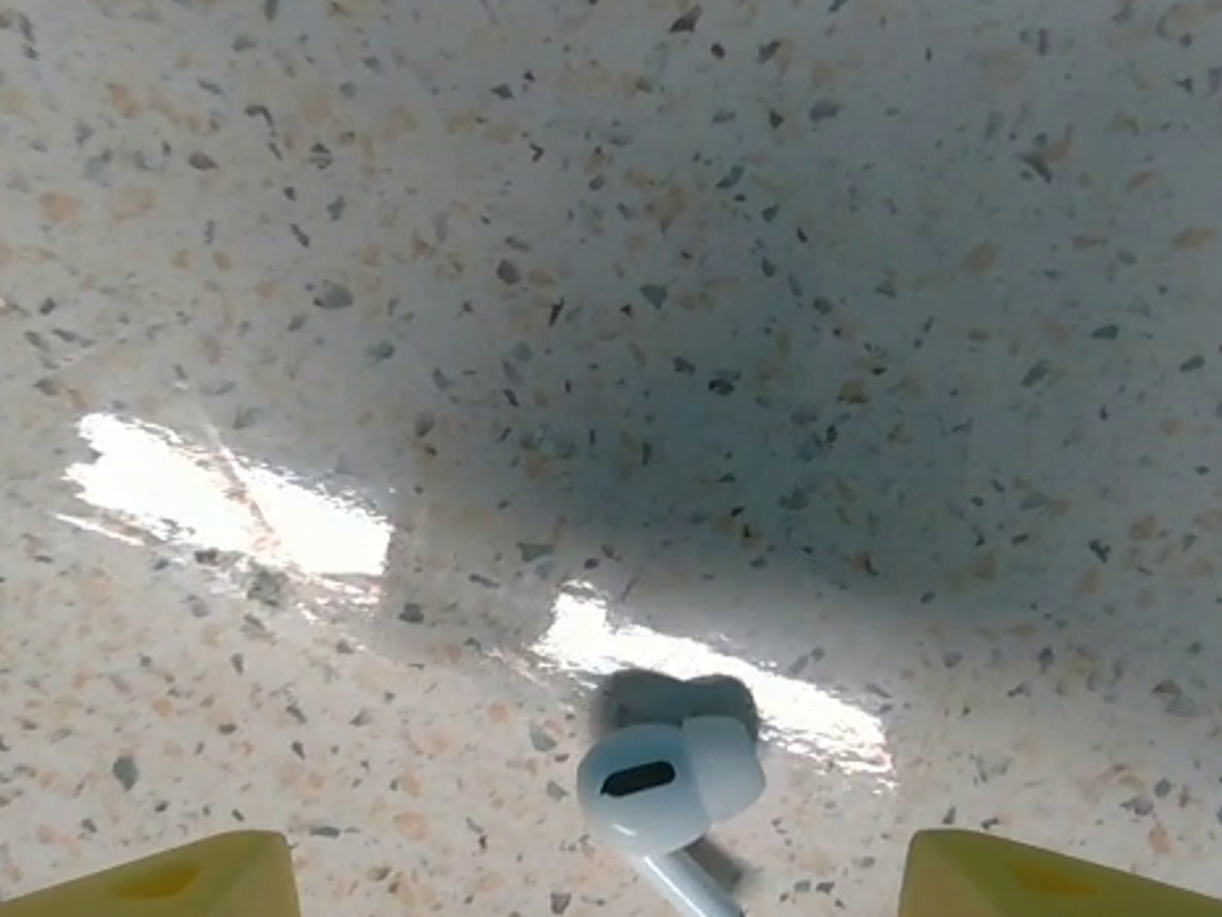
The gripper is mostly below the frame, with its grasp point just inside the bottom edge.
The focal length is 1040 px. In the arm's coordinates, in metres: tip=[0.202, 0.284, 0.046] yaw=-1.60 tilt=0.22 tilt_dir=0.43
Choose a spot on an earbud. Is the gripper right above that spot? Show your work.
Earbud: pixel (657, 783)
Where the gripper would land: (617, 731)
Error right in the picture ≈ 0.005 m
Error up in the picture ≈ -0.005 m
Picture right, in the arm's axes = (cos(yaw), sin(yaw)) = (cos(-1.60), sin(-1.60)) = (-0.029, -1.000)
Picture up, in the arm's axes = (-sin(yaw), cos(yaw)) = (1.000, -0.029)
Move = error right × picture right + error up × picture up = 0.005 × (-0.029, -1.000) + (-0.005) × (1.000, -0.029) = (-0.005, -0.005) m
Goal = tip + move = (0.202, 0.284) + (-0.005, -0.005) = (0.197, 0.279) m
Length of the move = √((-0.005)² + (-0.005)²) = 0.007 m
Lined up (within 0.02 m)? 0.007 < 0.02, so yes
